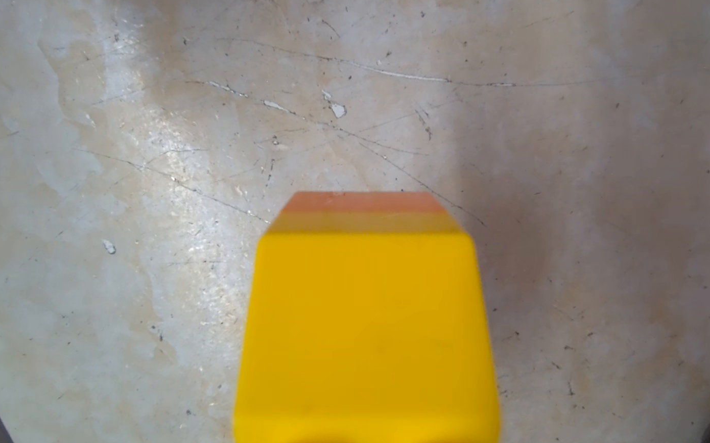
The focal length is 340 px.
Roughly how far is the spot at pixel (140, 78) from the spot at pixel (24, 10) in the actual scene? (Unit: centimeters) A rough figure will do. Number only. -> 6
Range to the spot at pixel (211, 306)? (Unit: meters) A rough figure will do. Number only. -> 0.20
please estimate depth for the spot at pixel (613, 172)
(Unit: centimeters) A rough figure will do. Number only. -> 18
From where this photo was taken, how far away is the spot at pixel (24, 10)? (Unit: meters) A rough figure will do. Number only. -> 0.17
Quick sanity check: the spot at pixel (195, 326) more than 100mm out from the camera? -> yes
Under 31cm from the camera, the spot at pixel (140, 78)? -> yes
